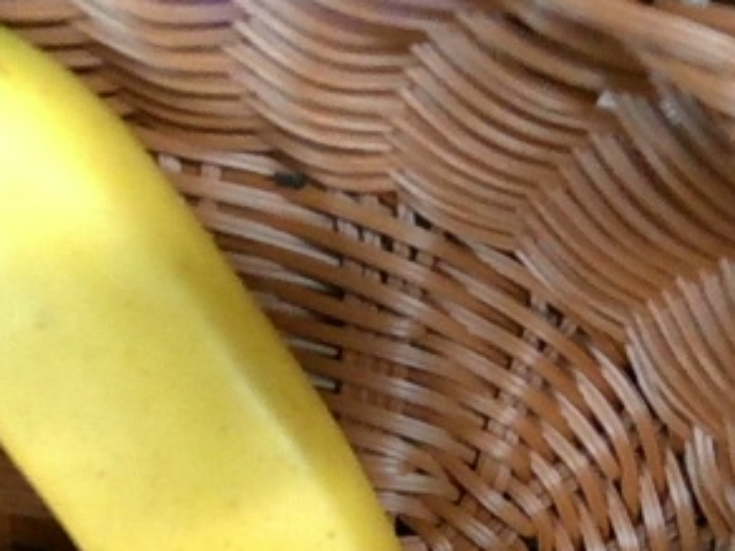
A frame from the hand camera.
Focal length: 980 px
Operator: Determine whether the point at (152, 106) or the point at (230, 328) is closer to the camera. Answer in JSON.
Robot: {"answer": "point at (230, 328)"}
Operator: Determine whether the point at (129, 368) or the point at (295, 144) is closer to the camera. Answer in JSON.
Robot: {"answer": "point at (129, 368)"}
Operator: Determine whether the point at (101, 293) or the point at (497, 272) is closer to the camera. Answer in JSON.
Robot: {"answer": "point at (101, 293)"}
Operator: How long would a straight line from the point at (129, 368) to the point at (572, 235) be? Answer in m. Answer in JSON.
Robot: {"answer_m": 0.065}
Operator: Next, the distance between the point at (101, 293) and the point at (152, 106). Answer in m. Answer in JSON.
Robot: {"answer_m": 0.042}
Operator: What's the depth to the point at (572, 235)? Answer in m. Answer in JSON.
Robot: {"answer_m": 0.138}
